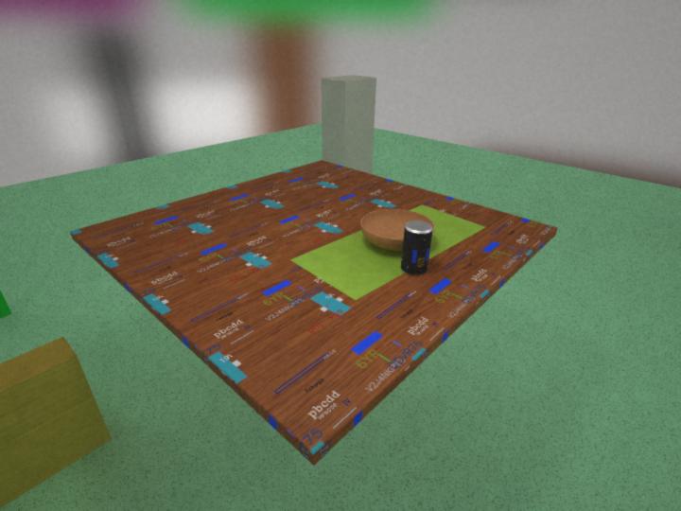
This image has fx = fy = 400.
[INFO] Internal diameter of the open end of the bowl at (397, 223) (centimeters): 20 cm
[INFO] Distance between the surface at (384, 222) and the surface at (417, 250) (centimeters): 27 cm
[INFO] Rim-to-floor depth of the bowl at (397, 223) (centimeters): 6 cm
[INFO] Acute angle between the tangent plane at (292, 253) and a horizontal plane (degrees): 0°
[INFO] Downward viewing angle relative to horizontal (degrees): 29°
